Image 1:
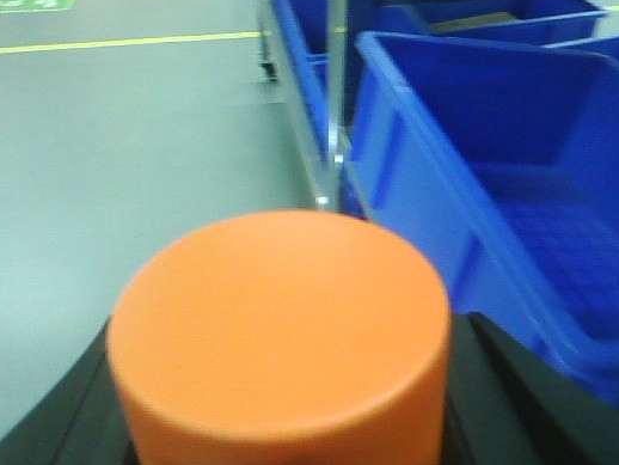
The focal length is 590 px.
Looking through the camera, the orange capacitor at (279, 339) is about 7.7 cm away.
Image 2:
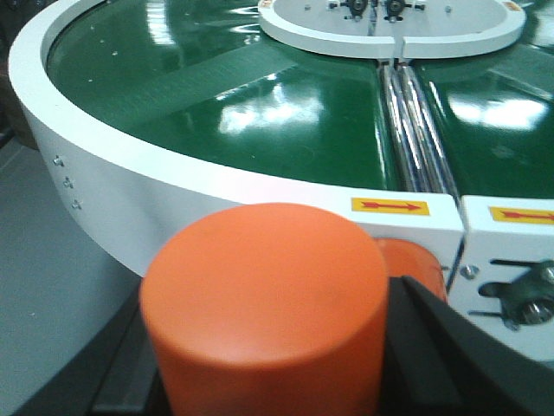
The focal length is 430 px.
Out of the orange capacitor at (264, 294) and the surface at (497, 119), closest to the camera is the orange capacitor at (264, 294).
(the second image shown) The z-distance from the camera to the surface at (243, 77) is 83.6 cm.
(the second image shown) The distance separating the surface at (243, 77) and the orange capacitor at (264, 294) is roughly 80.0 cm.
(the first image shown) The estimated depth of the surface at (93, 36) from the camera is 280.1 cm.
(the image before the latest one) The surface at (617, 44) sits 79.9 cm from the camera.
